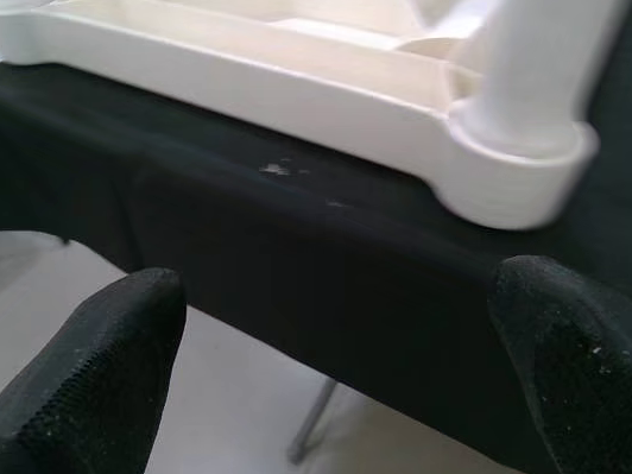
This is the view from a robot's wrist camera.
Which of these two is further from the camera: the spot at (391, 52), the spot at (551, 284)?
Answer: the spot at (391, 52)
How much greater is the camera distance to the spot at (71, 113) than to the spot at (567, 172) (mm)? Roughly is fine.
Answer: 90 mm
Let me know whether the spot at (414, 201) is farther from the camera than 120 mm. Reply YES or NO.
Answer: YES
